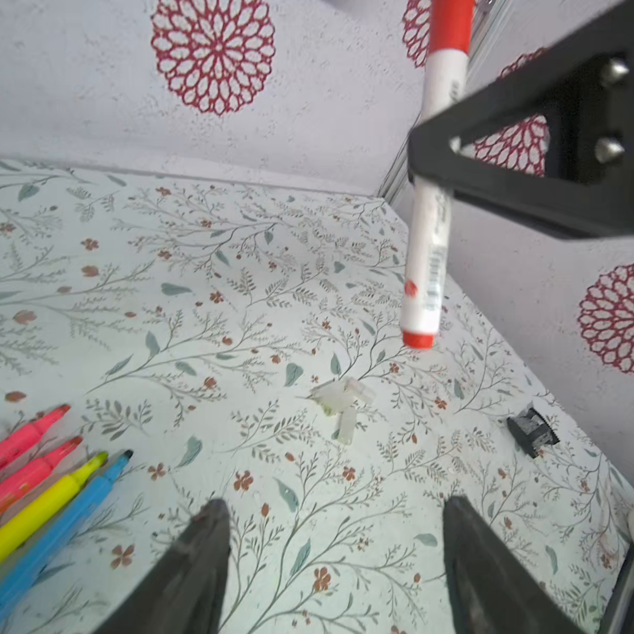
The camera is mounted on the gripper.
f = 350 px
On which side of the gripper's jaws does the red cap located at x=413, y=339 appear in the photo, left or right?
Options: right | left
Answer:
right
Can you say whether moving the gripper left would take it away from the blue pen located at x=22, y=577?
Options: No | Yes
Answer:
No
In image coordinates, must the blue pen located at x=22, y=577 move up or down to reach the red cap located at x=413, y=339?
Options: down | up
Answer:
up
